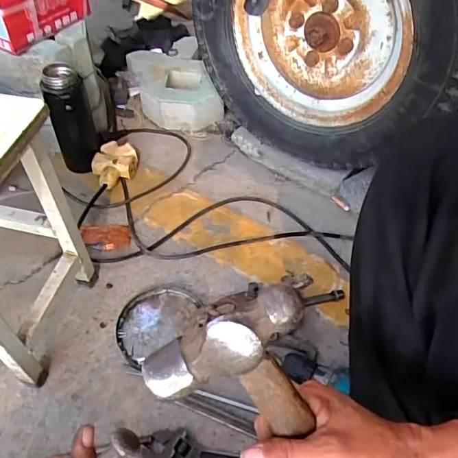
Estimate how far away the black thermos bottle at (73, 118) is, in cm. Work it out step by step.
Edges: (55, 62), (87, 172)
True span ≈ 22.4 cm
Span in pixels = sqrt((87 - 55)^2 + (172 - 62)^2) = 115 px
Focal length ≈ 460 px
Distance = focal length * true span / span in pixels = 460 * 22.4 / 115 = 89.6 cm
